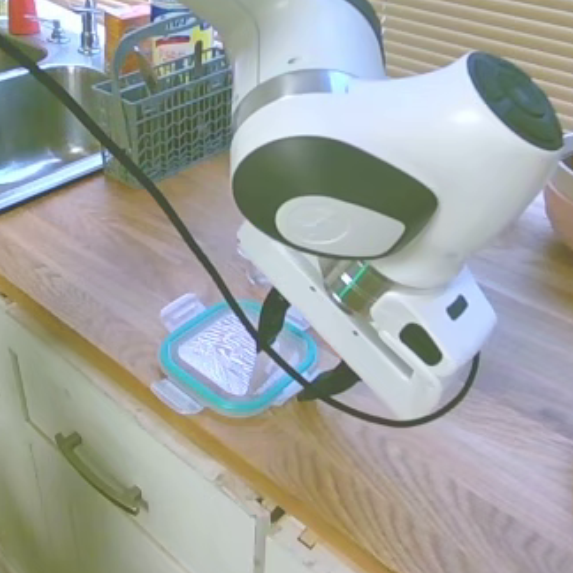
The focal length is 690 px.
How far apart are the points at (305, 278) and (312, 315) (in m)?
0.032
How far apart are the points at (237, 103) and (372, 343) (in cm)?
21.0
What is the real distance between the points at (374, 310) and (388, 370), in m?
0.070
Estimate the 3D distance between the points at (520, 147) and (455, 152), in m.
0.032
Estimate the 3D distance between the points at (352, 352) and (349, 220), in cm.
18.6
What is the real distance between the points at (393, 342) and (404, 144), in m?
0.169
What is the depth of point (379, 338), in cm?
48.8
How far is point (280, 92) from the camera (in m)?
0.364
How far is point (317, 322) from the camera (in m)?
0.524
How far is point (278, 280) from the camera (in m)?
0.538
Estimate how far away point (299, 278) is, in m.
0.520
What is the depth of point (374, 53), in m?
0.406
